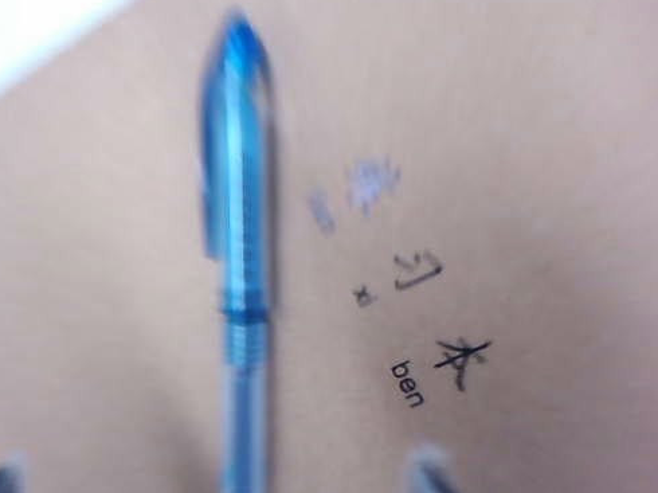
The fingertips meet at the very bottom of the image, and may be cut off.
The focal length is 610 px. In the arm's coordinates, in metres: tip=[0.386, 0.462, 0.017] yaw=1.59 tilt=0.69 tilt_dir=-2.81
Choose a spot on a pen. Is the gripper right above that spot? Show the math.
Pen: pixel (235, 208)
Where the gripper would land: (279, 414)
Gap right in the picture ~ -0.007 m
Gap up in the picture ~ 0.047 m
Picture right, in the arm's axes = (cos(yaw), sin(yaw)) = (cos(1.59), sin(1.59)) = (-0.019, 1.000)
Picture up, in the arm's axes = (-sin(yaw), cos(yaw)) = (-1.000, -0.019)
Move = gap right * picture right + gap up * picture up = -0.007 * (-0.019, 1.000) + 0.047 * (-1.000, -0.019) = (-0.047, -0.008) m
Goal = tip + move = (0.386, 0.462) + (-0.047, -0.008) = (0.339, 0.454) m
Distance to move = sqrt((-0.047)**2 + (-0.008)**2) = 0.048 m
Lined up (within 0.02 m)? 0.048 >= 0.02, so no
